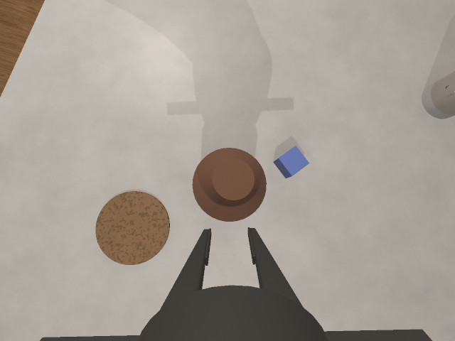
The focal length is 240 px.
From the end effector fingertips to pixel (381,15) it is 412 mm.
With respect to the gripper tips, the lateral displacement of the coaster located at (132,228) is 118 mm to the left.
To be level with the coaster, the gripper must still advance 131 mm.
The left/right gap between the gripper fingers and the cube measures 77 mm to the right.
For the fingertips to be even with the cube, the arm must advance 148 mm.
